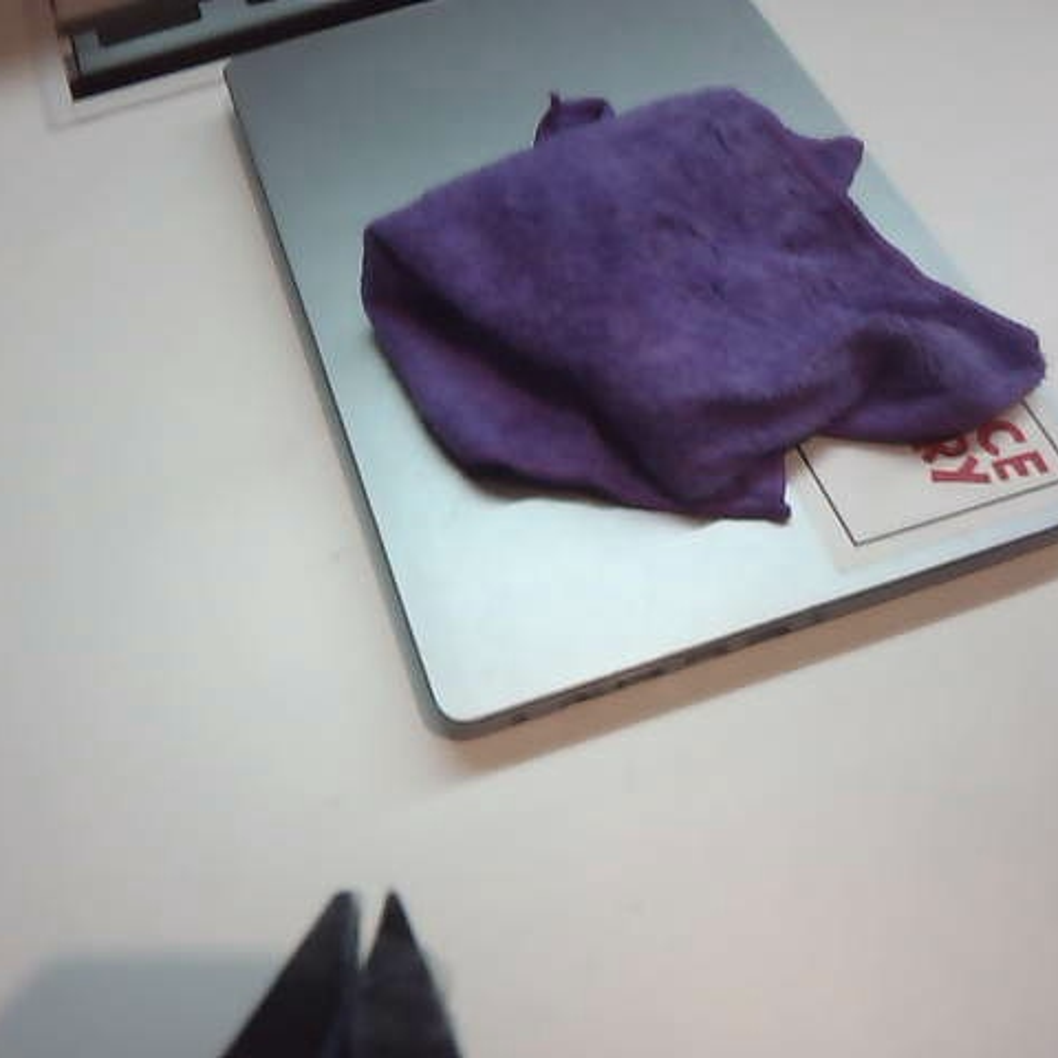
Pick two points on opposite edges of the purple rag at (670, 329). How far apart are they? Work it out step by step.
Real size ≈ 16.7 cm
Opposite edges: (468, 469), (852, 203)
Apparent size = √((852 - 468)² + (469 - 203)²) = 467 px
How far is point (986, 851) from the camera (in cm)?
28.9
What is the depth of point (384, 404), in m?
0.354
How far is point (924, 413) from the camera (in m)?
0.323
